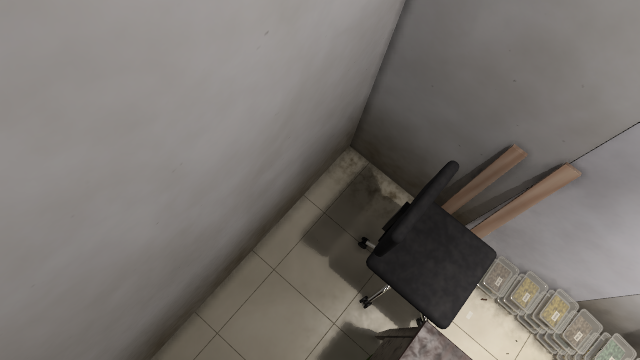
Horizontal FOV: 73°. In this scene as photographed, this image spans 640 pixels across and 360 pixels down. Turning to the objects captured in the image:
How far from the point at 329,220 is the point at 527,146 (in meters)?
1.100

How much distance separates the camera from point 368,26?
1293 mm

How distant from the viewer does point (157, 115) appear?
0.712m

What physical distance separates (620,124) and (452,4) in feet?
1.912

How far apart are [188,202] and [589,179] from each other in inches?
50.07

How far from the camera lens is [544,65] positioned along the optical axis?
4.084ft

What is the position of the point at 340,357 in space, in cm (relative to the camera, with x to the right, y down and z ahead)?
(9.9, 85.5, 210.5)

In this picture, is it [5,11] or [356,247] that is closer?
[5,11]

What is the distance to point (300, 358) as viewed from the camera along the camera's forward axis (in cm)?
208.6

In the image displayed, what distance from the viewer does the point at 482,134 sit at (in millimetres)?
1644

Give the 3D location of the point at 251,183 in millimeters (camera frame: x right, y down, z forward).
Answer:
(-222, 11, 1413)

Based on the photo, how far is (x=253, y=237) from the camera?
204.1 centimetres

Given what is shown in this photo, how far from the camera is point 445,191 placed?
2.139 m

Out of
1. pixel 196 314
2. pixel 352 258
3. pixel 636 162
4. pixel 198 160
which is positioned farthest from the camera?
pixel 352 258

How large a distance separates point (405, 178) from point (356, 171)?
0.280 meters

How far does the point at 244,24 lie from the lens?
2.424 feet

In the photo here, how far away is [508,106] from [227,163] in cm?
94.8

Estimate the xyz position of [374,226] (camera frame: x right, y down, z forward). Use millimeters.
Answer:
(292, 249, 2343)

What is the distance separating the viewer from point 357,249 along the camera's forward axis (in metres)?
2.292

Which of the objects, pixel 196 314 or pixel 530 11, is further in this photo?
pixel 196 314

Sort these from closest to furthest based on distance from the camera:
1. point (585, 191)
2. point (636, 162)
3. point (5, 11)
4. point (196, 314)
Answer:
point (5, 11) → point (636, 162) → point (585, 191) → point (196, 314)

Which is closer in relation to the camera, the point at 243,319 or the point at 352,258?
the point at 243,319

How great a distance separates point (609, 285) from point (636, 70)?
1084 millimetres
